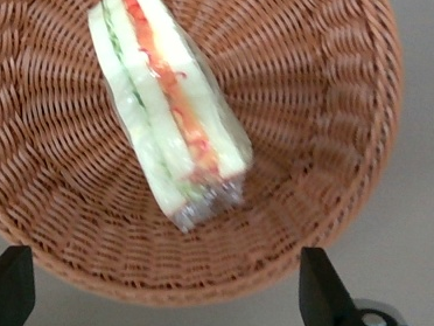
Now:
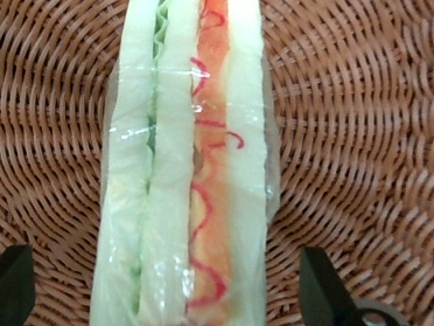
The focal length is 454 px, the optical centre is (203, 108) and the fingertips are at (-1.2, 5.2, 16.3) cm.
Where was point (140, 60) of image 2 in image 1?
[114, 66]
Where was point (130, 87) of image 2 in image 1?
[115, 82]
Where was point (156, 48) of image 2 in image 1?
[119, 55]
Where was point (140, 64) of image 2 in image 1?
[115, 69]
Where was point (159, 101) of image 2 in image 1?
[133, 81]
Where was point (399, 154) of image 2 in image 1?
[322, 78]
